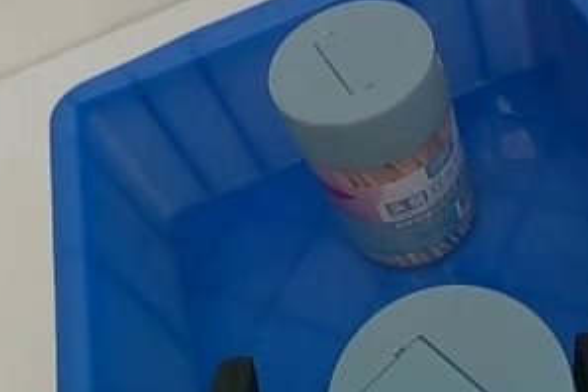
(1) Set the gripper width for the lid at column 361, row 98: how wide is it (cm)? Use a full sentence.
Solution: The breadth of the lid at column 361, row 98 is about 4.3 centimetres.
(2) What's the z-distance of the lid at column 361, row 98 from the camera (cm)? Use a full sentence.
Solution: From where the picture was taken, the lid at column 361, row 98 is about 19.9 centimetres away.
